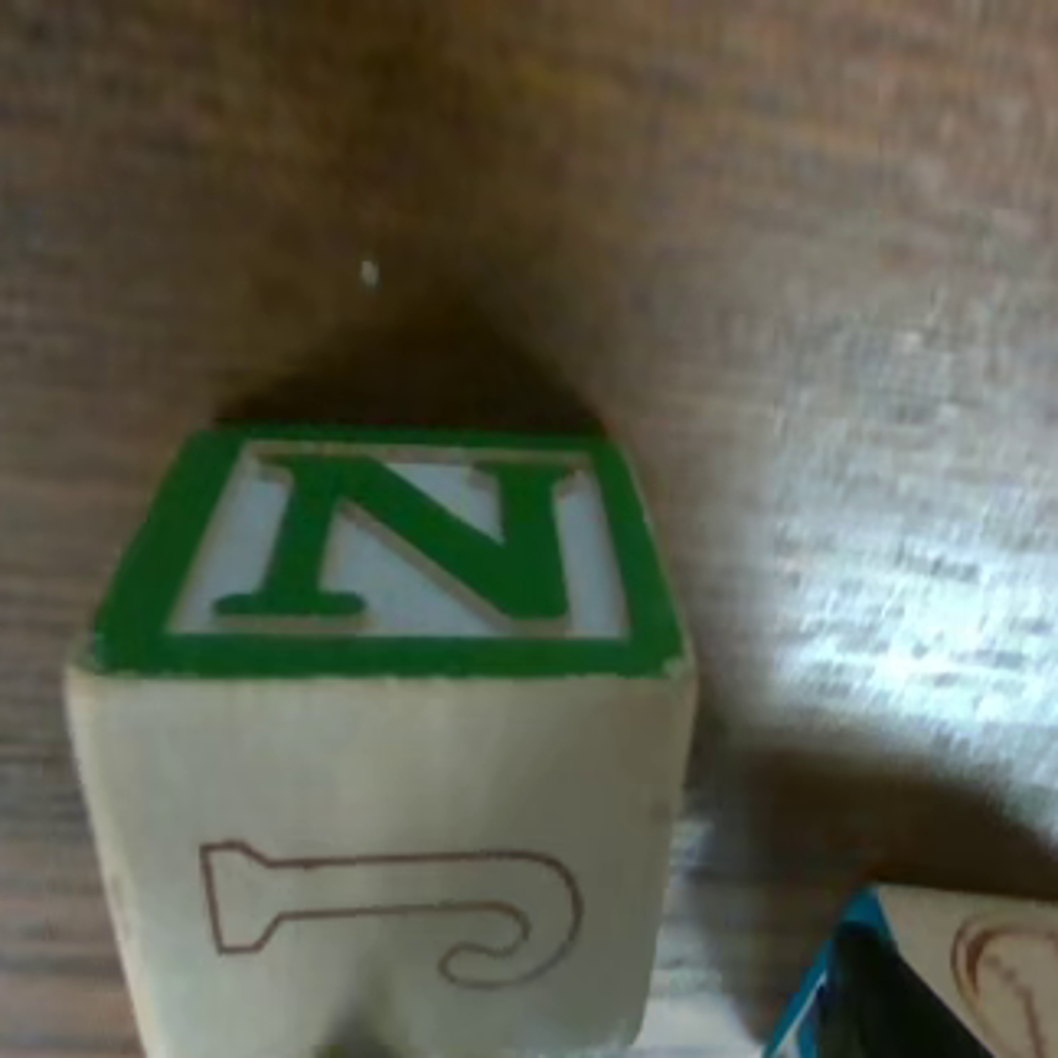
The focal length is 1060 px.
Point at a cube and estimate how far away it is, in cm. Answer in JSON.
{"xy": [383, 674], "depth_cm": 5.2}
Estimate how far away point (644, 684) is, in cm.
5.4
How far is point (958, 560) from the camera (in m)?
0.088
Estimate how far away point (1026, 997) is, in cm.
9.8
